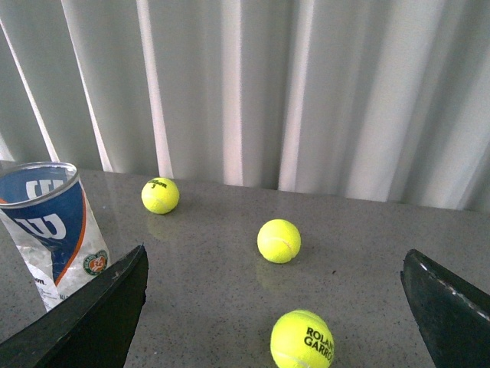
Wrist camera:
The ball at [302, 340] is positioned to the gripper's right.
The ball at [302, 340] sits 299 mm from the camera.
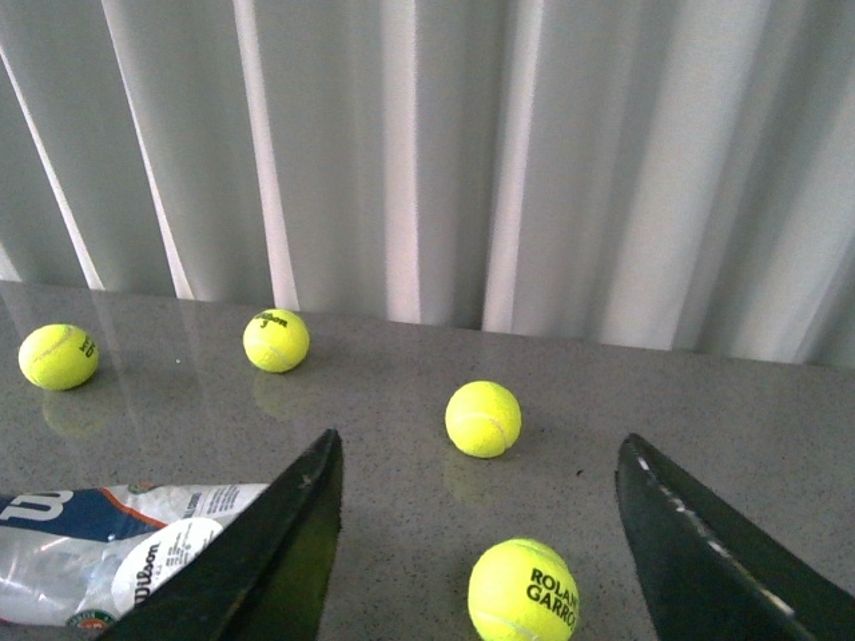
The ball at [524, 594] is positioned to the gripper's right.
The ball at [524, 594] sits 300 mm from the camera.
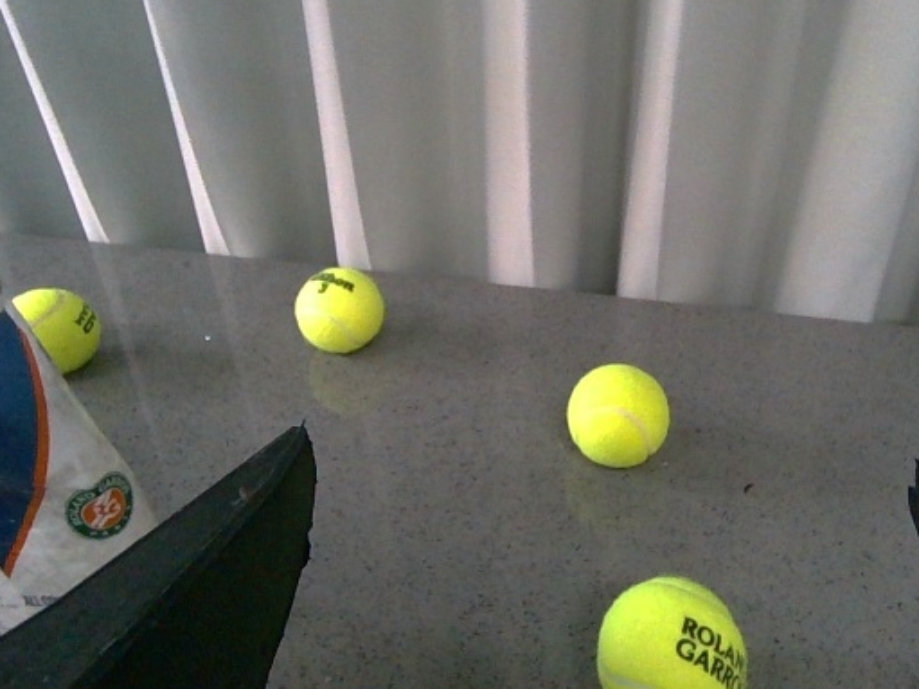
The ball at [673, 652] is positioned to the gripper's right.
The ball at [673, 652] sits 298 mm from the camera.
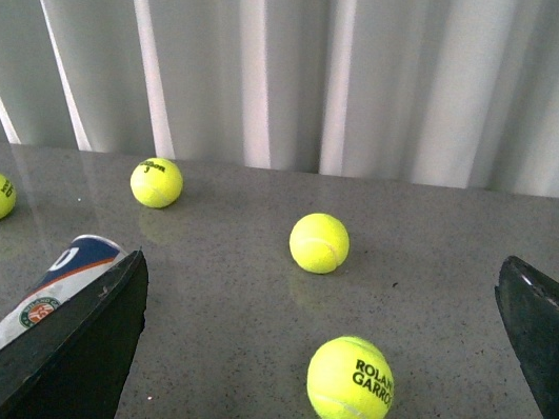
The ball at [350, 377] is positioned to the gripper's right.
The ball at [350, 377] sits 302 mm from the camera.
